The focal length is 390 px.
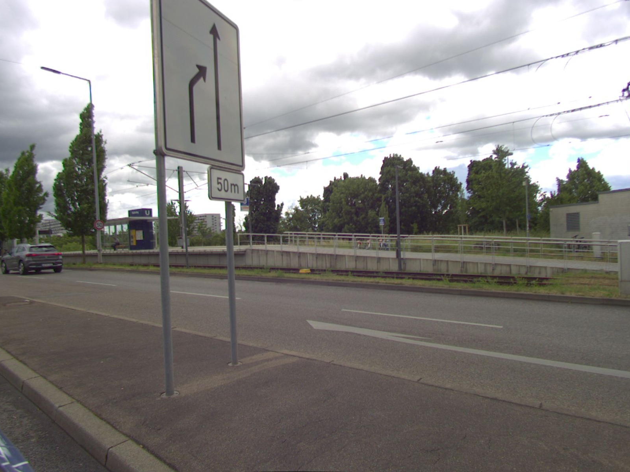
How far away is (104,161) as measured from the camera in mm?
26140

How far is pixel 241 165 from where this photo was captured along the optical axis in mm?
4315

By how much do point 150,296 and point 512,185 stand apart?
30.0m

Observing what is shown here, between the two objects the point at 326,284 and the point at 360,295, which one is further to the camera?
the point at 326,284

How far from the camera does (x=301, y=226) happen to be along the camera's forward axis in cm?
4217

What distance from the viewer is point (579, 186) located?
4088 centimetres

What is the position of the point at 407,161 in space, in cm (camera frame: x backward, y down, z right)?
(-4620, -842, 1076)

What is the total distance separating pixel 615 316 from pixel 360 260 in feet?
41.3

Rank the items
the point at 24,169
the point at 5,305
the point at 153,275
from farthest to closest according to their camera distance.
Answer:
the point at 24,169, the point at 153,275, the point at 5,305

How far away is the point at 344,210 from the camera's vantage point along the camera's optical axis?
43.3m

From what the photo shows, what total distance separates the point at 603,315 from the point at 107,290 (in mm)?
12891

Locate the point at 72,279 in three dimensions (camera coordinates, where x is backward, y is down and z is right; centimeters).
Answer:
(-1671, 184, -1057)

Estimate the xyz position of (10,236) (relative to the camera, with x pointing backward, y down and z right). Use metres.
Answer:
(-30.73, 0.05, -24.59)

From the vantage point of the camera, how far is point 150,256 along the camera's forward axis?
3018cm

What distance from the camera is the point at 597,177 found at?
40811mm

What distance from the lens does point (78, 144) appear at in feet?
82.3

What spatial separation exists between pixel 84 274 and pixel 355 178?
3577 cm

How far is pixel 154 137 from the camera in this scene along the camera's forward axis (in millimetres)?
3272

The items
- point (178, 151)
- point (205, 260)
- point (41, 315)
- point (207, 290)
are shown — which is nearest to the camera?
point (178, 151)

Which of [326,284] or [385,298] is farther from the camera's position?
[326,284]

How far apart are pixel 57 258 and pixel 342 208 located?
29.6 meters

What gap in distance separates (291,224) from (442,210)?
58.2 ft

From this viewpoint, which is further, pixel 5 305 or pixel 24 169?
pixel 24 169
